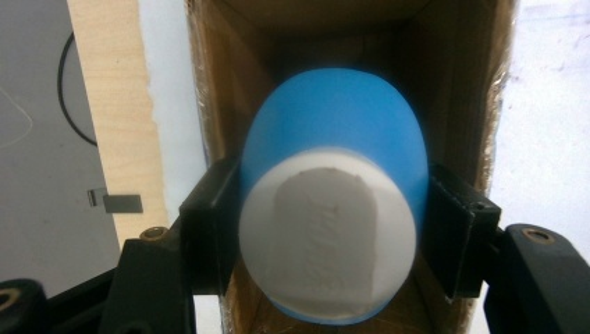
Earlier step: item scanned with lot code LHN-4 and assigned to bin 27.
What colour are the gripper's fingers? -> Black
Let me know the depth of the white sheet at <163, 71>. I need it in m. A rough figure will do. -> 0.27
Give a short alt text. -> A robot gripper holding a blue and white container above a cardboard box.
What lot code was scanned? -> LHN-4
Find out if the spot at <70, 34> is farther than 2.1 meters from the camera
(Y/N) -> N
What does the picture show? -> A black gripper holds a blue container with a white end over an open cardboard box.
